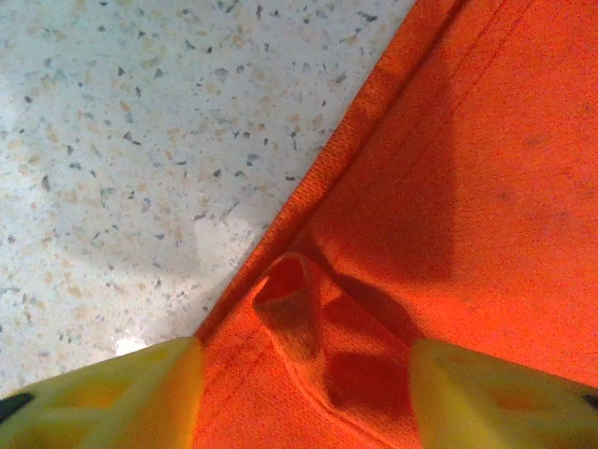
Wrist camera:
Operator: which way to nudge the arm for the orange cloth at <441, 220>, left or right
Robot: right
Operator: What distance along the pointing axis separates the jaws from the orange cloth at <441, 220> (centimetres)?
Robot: 2.9
